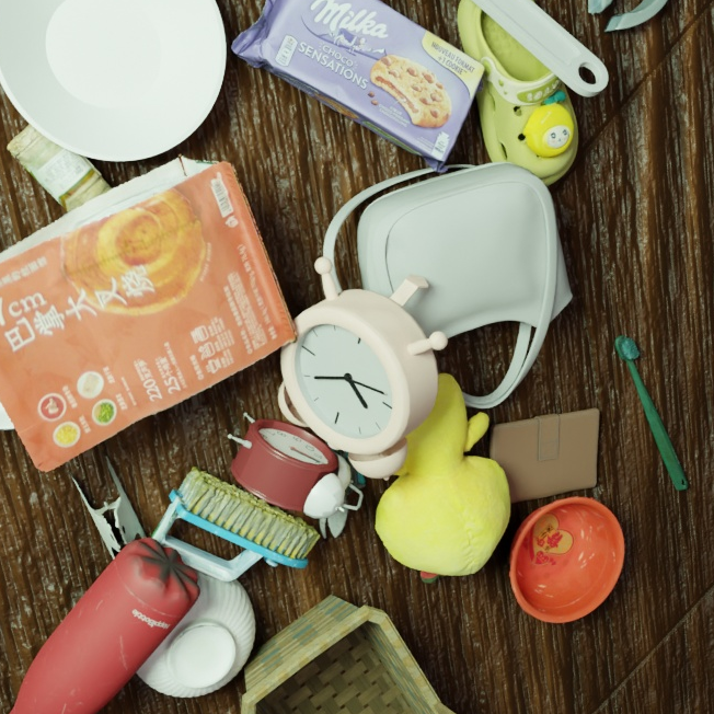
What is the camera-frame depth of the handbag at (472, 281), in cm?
90.4
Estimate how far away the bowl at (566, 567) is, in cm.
100.7
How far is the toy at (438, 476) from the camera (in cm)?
91.8
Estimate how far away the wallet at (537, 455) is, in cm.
99.9
